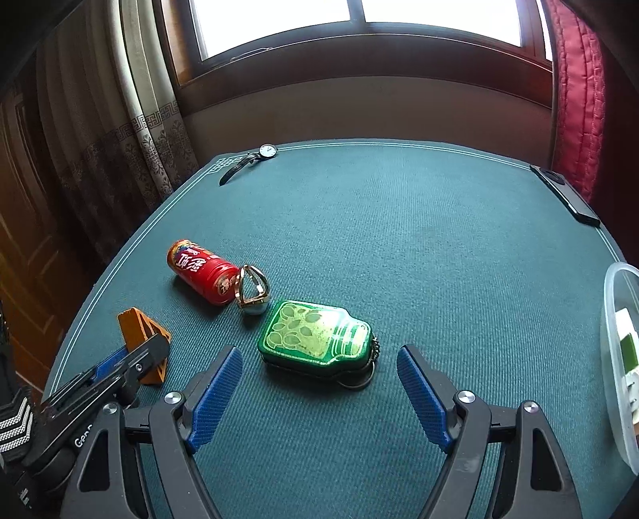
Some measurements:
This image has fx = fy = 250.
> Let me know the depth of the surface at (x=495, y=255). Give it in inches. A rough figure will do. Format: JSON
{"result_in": 7}
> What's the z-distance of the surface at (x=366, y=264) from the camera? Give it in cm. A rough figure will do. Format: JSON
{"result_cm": 19}
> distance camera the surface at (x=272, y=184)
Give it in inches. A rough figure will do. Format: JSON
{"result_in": 12}
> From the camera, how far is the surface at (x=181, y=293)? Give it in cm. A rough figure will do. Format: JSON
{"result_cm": 20}
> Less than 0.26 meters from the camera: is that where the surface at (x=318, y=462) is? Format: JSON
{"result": true}
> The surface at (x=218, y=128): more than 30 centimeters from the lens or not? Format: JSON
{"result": true}
